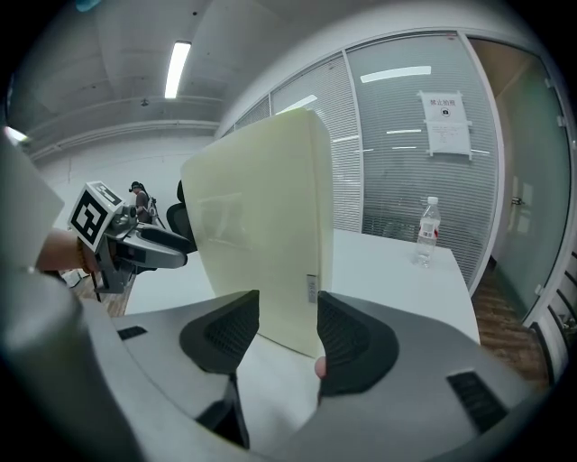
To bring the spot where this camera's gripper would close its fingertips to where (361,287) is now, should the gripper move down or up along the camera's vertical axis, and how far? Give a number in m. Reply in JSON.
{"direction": "down", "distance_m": 0.099}

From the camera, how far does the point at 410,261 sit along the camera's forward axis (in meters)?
0.381

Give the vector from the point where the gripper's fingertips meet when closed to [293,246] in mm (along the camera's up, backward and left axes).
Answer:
(36, -22, -12)

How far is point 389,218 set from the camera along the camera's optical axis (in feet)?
3.166

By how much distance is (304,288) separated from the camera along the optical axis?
5.42 inches

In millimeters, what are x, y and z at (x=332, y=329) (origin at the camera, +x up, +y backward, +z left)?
(-63, -72, -27)

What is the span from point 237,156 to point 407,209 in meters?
1.207

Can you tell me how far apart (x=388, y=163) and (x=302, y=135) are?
3.802 ft

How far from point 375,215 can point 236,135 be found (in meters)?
1.220

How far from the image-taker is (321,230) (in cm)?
12.4

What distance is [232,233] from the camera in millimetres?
165

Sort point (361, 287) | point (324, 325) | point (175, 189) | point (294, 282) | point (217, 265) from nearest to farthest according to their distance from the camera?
point (324, 325), point (294, 282), point (217, 265), point (361, 287), point (175, 189)

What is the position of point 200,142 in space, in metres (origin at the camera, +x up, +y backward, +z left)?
(2.242, -2.804, 2.263)

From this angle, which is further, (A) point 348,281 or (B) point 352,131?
(B) point 352,131

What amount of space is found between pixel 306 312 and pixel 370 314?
0.112 meters

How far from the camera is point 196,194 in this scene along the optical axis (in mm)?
181

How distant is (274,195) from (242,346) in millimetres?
118

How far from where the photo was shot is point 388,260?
413mm

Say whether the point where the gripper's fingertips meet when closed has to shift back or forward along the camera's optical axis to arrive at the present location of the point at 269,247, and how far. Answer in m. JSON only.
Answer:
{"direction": "forward", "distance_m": 0.036}

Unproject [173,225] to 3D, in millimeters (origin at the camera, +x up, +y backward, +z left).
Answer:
(23, -628, 639)

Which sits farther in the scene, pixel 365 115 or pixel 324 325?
pixel 365 115

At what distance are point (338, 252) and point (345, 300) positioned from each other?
18.63 inches

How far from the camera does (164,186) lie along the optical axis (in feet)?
8.088

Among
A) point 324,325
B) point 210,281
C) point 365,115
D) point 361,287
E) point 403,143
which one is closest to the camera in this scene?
point 324,325

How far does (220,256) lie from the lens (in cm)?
19.8

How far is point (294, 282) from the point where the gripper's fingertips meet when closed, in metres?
0.038

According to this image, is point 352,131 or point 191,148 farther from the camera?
point 191,148
